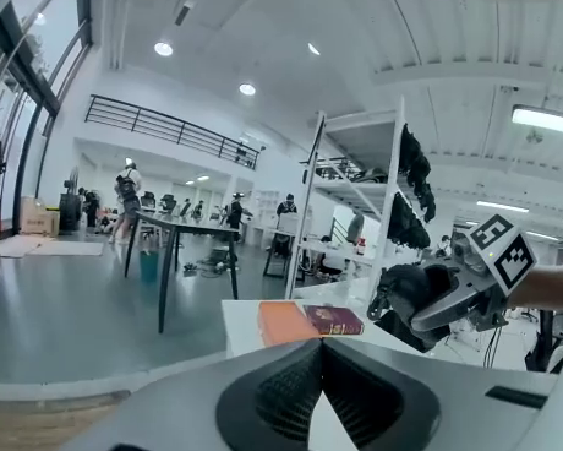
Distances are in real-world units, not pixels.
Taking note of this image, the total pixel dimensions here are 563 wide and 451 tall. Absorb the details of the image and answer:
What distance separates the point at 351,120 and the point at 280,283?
227.8cm

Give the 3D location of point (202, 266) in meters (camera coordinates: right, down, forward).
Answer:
(-1.241, 0.610, 2.798)

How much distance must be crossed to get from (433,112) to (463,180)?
2.41 meters

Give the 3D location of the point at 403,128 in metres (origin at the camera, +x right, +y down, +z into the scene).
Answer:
(0.683, -0.600, 0.894)

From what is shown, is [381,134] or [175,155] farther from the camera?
[175,155]

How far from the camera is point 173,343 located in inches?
39.59

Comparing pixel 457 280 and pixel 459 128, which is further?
pixel 459 128

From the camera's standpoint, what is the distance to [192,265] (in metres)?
2.60

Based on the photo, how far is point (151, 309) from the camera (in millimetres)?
1341

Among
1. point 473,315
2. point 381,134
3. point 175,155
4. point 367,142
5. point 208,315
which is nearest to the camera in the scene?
point 473,315

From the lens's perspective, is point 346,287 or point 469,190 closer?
point 346,287

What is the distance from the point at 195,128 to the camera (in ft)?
18.86

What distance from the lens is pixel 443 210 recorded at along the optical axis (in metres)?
3.99

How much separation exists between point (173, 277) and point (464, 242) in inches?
102.76

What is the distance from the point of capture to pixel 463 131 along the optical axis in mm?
1750

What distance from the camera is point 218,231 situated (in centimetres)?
146.9

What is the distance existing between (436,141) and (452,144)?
0.27 meters

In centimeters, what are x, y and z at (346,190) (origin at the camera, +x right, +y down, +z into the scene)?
(46.2, -26.0, 127.4)

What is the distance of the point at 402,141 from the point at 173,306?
6.927 feet

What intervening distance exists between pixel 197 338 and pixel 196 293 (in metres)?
0.79

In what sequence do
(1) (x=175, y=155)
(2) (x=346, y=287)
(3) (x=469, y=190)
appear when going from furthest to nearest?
(1) (x=175, y=155), (3) (x=469, y=190), (2) (x=346, y=287)

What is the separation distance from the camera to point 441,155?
2543 mm

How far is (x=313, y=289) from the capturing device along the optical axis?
142.8 centimetres
